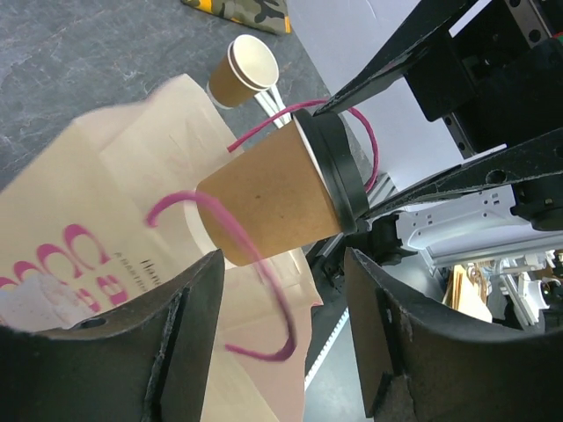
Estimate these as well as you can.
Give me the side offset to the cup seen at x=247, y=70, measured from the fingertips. 56 mm left
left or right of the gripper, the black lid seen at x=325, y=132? Right
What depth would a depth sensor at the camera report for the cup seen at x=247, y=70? 519 mm
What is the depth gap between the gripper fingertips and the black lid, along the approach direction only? 77 mm
